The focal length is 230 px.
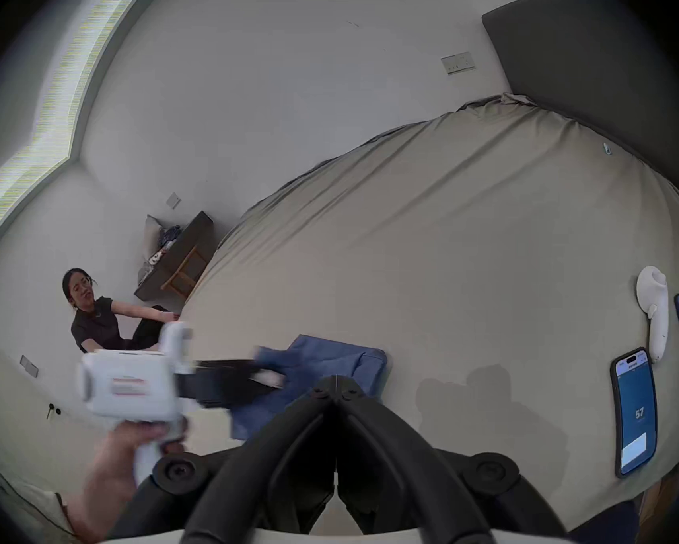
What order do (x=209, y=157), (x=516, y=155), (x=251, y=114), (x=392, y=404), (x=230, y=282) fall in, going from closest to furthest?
(x=392, y=404) < (x=516, y=155) < (x=230, y=282) < (x=251, y=114) < (x=209, y=157)

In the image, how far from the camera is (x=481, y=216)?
0.386 meters

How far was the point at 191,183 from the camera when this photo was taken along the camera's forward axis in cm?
140.8

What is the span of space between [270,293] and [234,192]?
1.227 metres

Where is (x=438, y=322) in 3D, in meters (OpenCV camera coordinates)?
(0.146, 0.072, 0.305)

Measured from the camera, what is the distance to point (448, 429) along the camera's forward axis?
20.3cm

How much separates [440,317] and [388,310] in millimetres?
88

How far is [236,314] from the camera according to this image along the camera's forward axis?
61.7 cm

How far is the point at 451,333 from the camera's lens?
11.18 inches

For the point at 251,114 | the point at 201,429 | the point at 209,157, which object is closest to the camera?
the point at 201,429

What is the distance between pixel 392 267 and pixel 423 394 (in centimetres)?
23.8

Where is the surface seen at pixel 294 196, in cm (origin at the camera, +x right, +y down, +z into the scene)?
(-23.1, -38.9, 110.8)

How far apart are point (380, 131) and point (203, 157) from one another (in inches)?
46.33

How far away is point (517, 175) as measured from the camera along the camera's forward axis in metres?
0.396

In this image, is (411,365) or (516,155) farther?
(516,155)

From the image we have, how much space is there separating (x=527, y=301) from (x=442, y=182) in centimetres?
38.7

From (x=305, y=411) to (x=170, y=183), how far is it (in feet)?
6.689

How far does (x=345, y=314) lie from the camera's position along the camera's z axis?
0.407 m

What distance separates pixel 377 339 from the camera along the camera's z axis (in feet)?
1.109

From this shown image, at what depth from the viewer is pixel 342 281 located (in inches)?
18.50

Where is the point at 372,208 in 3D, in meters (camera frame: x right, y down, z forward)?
(0.091, -0.176, 0.606)

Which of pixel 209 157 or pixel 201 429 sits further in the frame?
pixel 209 157

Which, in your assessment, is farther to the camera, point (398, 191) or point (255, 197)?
point (255, 197)
